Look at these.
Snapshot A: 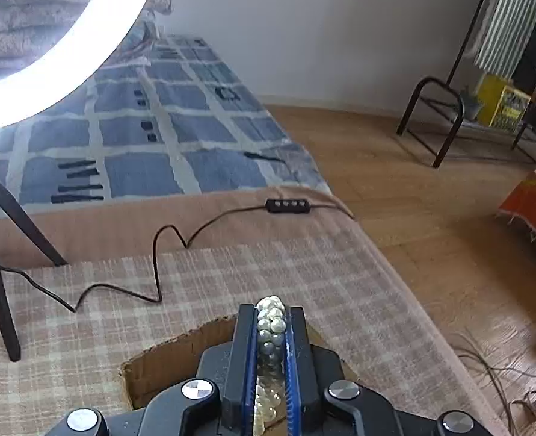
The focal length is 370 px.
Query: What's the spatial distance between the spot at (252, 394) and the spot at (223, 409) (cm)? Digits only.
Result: 0.8
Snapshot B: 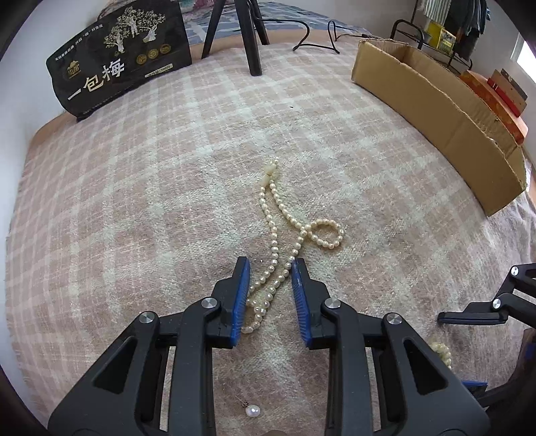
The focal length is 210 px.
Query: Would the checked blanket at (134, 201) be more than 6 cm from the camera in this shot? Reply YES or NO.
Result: YES
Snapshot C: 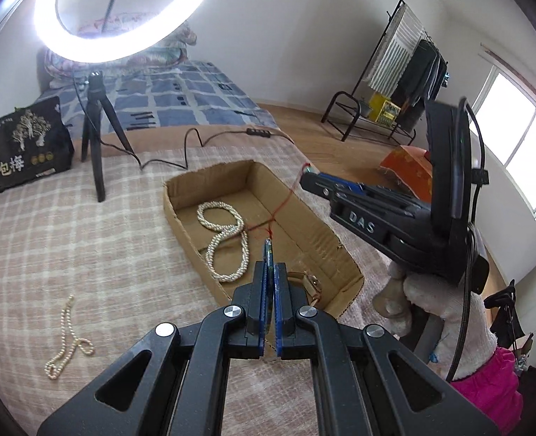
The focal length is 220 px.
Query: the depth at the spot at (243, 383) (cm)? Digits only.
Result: 19.0
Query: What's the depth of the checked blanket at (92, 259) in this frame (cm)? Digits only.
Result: 21.3
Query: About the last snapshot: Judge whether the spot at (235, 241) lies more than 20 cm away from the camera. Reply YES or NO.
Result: YES
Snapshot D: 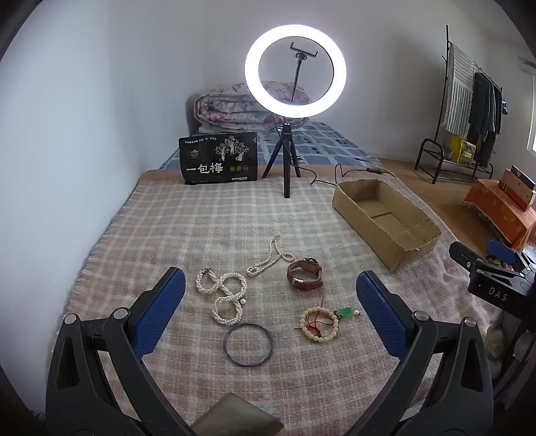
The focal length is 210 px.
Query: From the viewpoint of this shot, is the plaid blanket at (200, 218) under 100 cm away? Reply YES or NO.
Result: YES
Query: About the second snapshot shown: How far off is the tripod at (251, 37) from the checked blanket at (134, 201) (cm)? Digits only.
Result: 24.6
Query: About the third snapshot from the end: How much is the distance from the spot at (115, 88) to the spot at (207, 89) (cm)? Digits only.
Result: 17.3
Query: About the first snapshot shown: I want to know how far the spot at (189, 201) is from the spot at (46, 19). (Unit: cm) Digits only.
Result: 69.0
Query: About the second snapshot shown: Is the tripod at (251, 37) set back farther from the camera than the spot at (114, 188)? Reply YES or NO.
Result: YES
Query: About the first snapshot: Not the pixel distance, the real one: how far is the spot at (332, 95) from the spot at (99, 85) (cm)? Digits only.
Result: 130.9
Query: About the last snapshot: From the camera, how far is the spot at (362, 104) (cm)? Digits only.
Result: 159.5
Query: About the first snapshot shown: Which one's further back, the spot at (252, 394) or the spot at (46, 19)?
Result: spot at (46, 19)
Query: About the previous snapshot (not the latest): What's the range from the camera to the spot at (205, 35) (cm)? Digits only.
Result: 102.1
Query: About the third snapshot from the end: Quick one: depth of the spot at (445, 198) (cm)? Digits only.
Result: 14.1
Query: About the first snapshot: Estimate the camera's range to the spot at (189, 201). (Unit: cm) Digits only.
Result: 51.8
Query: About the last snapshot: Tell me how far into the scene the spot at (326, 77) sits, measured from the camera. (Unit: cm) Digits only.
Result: 145.1
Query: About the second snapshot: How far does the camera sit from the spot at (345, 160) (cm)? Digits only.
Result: 15.6
